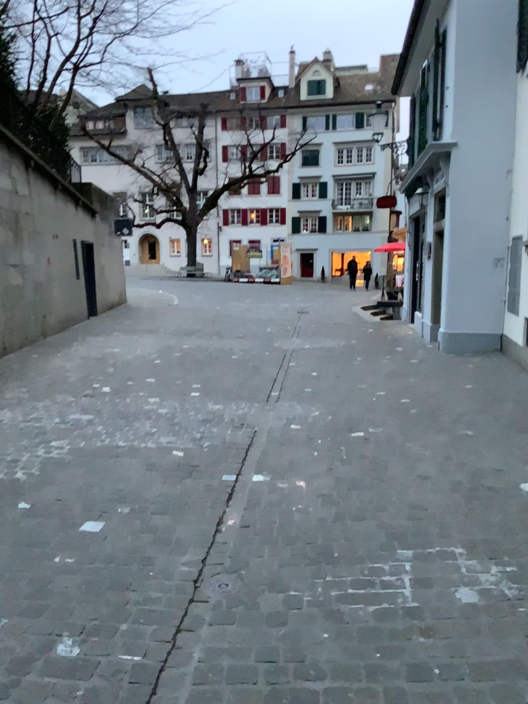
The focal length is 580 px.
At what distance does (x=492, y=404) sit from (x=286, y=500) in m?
2.43

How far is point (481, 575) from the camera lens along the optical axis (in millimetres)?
2367

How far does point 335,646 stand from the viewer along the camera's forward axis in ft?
6.59

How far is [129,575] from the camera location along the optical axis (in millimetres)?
2514

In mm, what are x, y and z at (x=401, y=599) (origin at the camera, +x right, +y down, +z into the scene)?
(541, 997, 2246)

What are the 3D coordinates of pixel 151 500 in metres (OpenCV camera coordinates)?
(-0.64, 0.90, 3.31)

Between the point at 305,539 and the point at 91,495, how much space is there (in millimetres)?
1333

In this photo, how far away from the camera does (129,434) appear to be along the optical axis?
449 cm

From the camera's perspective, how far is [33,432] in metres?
4.55

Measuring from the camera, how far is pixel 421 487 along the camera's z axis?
334 cm

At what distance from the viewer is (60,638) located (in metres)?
2.08

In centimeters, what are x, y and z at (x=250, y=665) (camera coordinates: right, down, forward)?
(-4, 108, 193)

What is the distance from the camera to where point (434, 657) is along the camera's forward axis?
192 cm

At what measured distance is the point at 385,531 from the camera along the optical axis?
282cm

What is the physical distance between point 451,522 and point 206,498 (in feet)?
4.47

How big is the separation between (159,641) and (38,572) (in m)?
0.75

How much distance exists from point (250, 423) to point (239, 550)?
82.4 inches
